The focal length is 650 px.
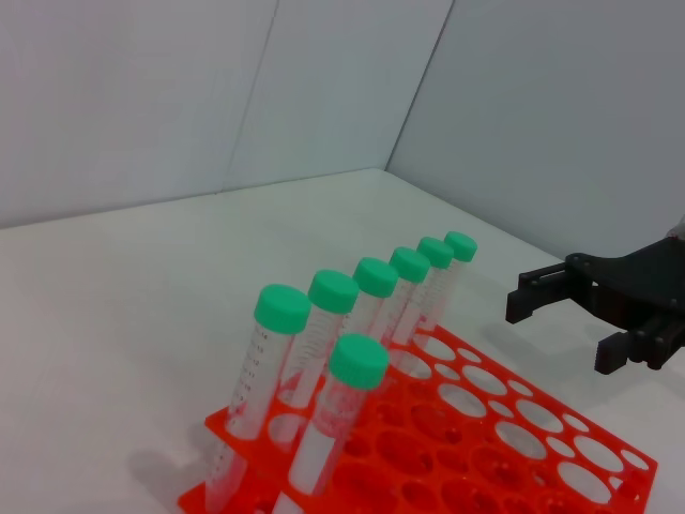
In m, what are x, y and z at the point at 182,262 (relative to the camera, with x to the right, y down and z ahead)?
(-0.118, 0.002, 0.506)

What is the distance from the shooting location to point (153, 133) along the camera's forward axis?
54.0 cm

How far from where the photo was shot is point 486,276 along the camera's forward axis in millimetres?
734

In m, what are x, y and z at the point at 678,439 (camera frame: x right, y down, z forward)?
(0.285, 0.149, 0.547)

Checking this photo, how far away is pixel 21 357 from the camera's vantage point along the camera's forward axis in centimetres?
35.0

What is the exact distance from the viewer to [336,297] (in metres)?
0.28

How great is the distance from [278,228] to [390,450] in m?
0.36

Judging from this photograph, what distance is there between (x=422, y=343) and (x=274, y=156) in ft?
1.22

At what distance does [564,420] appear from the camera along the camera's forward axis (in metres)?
0.39

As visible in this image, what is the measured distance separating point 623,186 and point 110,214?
66.1 cm

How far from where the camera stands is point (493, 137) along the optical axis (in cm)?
93.3

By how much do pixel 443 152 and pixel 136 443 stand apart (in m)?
0.74

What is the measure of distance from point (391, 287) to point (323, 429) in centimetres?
8.5

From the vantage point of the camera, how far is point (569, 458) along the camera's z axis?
0.35 metres

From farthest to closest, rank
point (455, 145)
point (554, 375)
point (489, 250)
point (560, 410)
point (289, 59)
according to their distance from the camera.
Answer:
point (455, 145), point (489, 250), point (289, 59), point (554, 375), point (560, 410)

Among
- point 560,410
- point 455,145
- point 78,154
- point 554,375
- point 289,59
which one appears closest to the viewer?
point 560,410

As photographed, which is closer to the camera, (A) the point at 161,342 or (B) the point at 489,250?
(A) the point at 161,342

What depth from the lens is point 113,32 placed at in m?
0.46

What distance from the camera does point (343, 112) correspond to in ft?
2.63

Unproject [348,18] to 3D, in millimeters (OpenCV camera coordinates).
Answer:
(14, -259, 702)

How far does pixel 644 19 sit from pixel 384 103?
33.7cm

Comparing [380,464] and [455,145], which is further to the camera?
[455,145]

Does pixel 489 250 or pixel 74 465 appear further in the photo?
pixel 489 250
